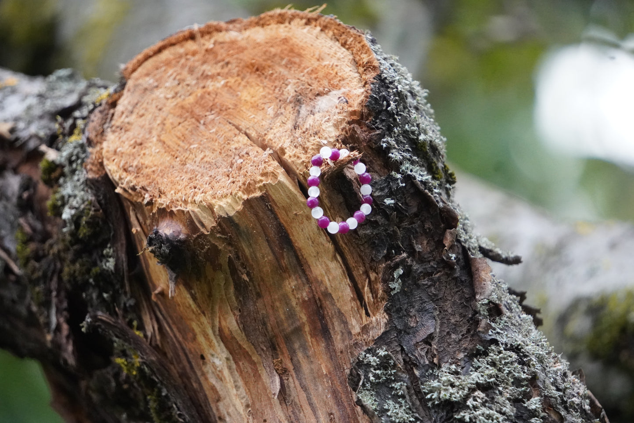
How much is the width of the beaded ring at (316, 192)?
0.7 inches

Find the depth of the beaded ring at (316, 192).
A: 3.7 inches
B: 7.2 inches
B: 7.2 inches

